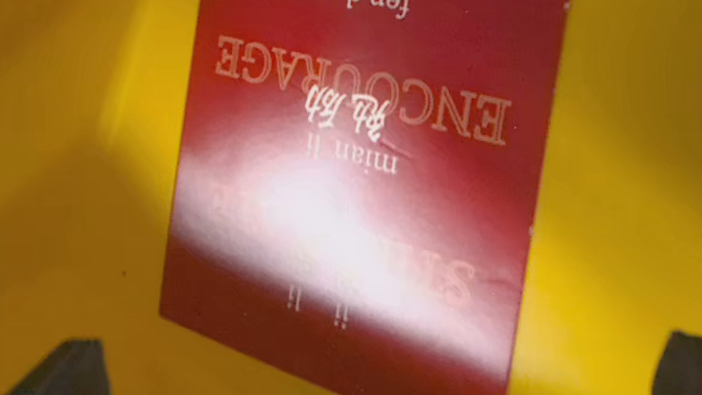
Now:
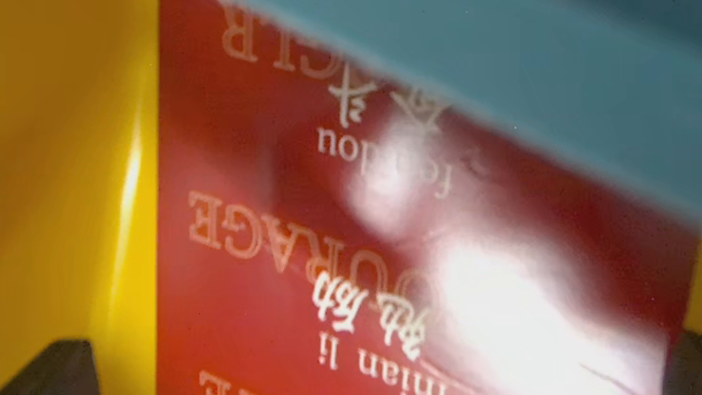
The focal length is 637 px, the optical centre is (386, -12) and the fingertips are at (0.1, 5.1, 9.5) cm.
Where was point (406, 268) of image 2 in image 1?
[374, 72]
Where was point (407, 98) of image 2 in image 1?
out of view
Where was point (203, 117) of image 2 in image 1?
out of view
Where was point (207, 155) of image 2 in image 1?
[235, 8]
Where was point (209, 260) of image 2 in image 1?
[228, 88]
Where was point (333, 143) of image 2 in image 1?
out of view
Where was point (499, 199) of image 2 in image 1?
[441, 15]
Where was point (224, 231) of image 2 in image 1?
[242, 64]
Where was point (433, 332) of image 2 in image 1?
[390, 118]
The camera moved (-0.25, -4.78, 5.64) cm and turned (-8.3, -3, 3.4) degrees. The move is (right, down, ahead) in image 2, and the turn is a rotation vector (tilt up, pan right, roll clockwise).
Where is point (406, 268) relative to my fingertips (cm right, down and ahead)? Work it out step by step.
Same point in image 1: (374, 72)
Lens distortion: small
Without the rotation = (374, 72) rotated by (8.3, 3, -3.4) degrees = (410, -21)
Shift in y = -21 - 268 = -289 px
Pixels from centre = -21 - (-12) = -9 px
Depth = (focal length * move down - pixels from centre * move ahead) / shift = (637 * (-4.78) - (-9) * 5.64) / (-289) = (-3044.86 - (-50.76)) / (-289) = -2994.1 / (-289) = 10.4 cm
Right of the camera ≈ 0.3 cm
Down from the camera ≈ 4.2 cm
Offset = (right, down, depth) - fingertips = (0.3, 4.2, 10.4) - (0.1, 5.1, 9.5) = (0.2, -0.9, 0.9) cm
Between the fingers? maybe
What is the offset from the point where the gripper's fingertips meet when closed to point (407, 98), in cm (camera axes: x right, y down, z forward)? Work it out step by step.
Same point in image 1: out of view, so can't triangulate
Estimated depth ≈ 9.5 cm
Right of the camera = (x - centre x) * depth / focal length = (407 - 386) * 9.5 / 637 = 0.3 cm
Down from the camera = (y - centre y) * depth / focal length = (98 - (-12)) * 9.5 / 637 = 1.6 cm
Offset = (right, down, depth) - fingertips = (0.3, 1.6, 9.5) - (0.1, 5.1, 9.5) = (0.2, -3.5, 0.0) cm
Between the fingers? no
